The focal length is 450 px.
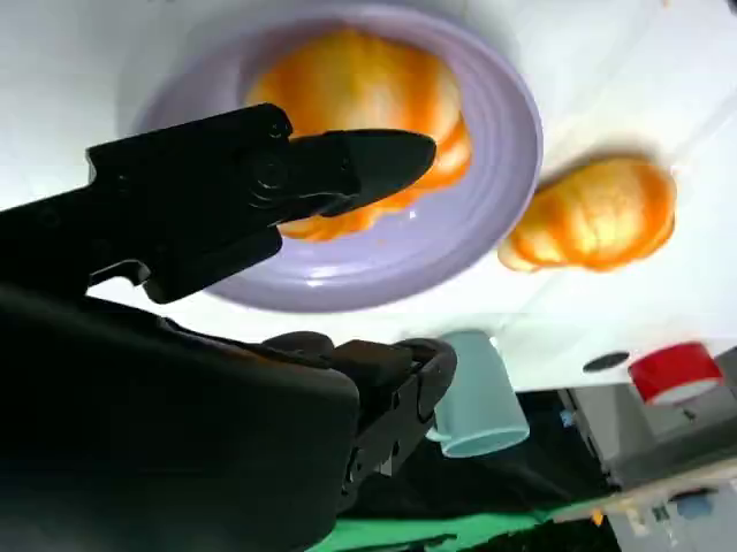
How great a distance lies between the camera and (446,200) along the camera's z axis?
0.850 feet

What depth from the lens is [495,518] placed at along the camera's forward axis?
34.41 inches

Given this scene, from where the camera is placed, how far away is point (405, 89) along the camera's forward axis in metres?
0.165

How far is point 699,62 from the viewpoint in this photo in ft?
0.711

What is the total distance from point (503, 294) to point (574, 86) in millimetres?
188

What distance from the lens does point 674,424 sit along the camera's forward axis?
1.704 meters

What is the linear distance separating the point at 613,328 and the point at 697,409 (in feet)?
5.124

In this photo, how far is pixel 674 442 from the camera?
170.2 centimetres

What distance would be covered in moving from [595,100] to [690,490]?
2.139 meters

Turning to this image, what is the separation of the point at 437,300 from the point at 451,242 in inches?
3.55

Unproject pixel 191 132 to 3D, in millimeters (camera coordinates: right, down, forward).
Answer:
(-30, -25, 75)

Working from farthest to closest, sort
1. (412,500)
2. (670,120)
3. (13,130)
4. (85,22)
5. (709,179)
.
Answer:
(412,500), (709,179), (670,120), (13,130), (85,22)

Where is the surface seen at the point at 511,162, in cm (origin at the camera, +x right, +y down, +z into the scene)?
(7.3, -6.0, 23.0)

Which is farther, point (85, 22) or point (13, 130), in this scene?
point (13, 130)

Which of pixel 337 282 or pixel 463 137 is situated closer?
pixel 463 137

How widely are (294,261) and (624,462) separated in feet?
6.793

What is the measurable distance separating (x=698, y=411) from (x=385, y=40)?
1.982 m

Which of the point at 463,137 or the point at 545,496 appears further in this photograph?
the point at 545,496

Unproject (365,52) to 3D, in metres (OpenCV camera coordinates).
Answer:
(-0.001, -0.081, 0.159)

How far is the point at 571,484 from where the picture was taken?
927mm

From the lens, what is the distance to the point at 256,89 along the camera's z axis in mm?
174

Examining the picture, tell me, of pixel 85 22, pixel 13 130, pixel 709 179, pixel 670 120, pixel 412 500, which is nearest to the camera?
pixel 85 22

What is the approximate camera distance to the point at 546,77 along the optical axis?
0.686 ft
